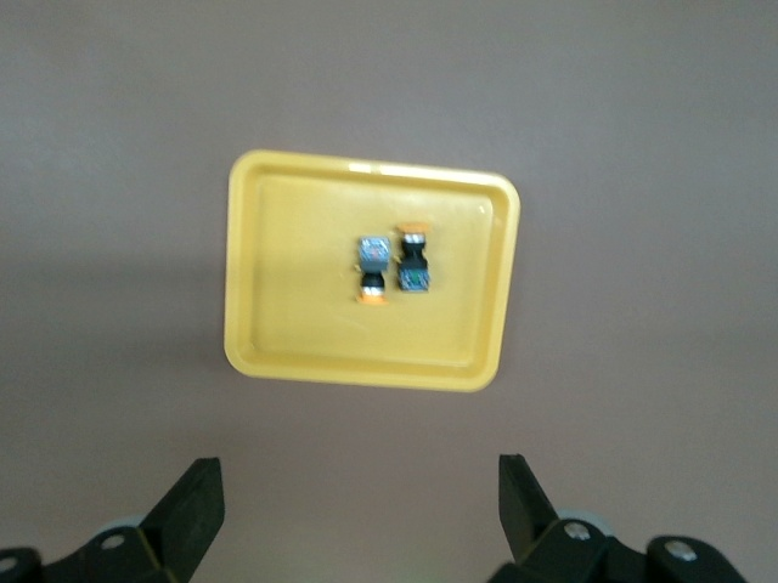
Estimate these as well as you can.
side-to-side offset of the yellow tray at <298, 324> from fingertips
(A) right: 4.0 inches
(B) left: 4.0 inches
B
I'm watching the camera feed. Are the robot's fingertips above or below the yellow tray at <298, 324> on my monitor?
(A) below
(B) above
A
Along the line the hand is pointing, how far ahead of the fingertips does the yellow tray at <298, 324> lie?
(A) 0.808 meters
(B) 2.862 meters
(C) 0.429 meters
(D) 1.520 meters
C
